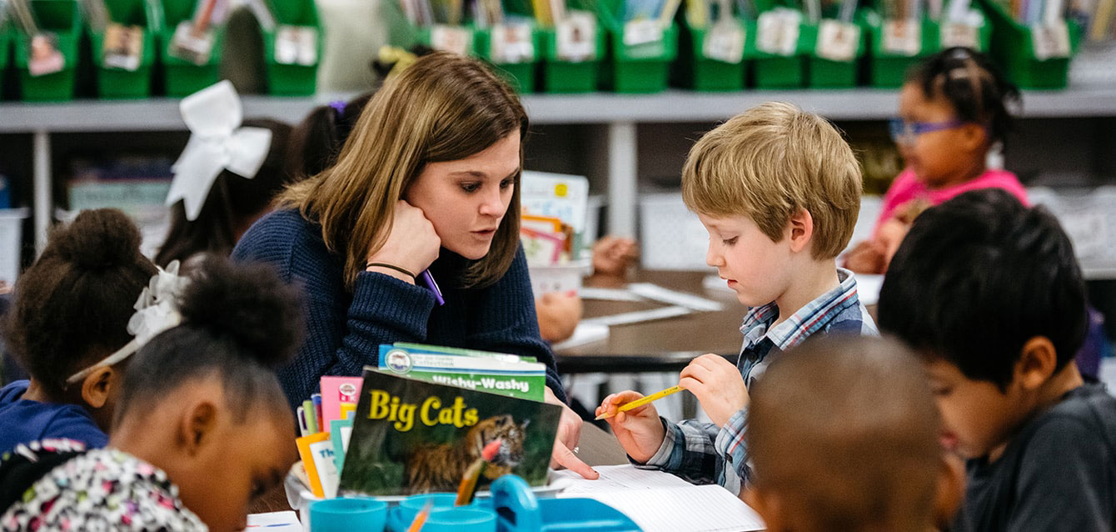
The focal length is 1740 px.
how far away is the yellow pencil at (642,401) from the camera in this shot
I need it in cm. The yellow pencil at (642,401) sits 182cm from the camera.
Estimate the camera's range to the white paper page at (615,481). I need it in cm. The camera is separated from the white paper page at (615,481) by 179cm.
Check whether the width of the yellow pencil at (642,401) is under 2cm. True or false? True
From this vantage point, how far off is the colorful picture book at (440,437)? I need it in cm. The distance between the lens and the colorful picture book at (440,437) is 160cm.
